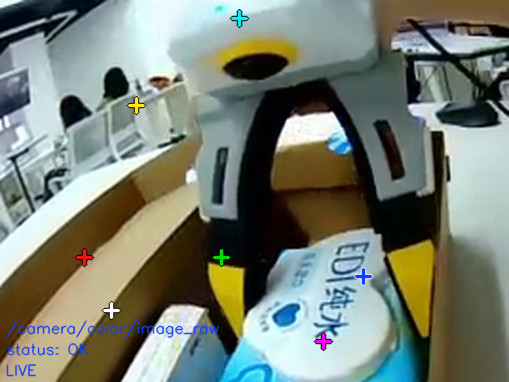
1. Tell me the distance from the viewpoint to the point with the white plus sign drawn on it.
18.8cm.
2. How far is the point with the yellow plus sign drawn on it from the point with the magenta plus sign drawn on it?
389.8cm.
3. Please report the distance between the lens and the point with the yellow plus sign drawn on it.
374.1cm.
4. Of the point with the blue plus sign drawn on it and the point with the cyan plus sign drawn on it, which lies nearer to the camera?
The point with the cyan plus sign drawn on it.
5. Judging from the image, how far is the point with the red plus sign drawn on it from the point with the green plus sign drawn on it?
20.3cm.
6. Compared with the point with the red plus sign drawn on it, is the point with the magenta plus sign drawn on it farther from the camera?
No.
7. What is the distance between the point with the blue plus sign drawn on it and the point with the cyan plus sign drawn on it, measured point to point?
13.0cm.
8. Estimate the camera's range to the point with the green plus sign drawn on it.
19.9cm.
